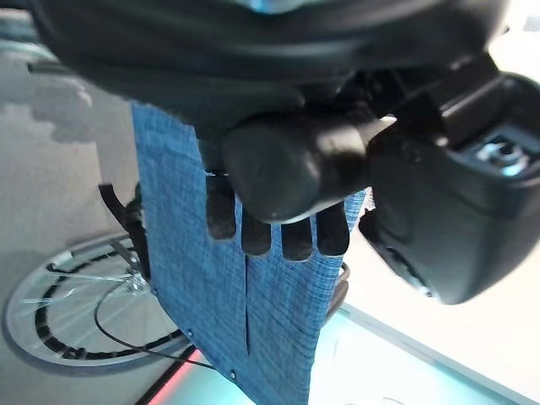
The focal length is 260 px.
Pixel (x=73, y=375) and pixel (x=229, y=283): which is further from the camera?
pixel (x=73, y=375)
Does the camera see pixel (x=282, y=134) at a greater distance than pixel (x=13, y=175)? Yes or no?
No.
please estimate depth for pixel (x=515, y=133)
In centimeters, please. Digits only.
4.8
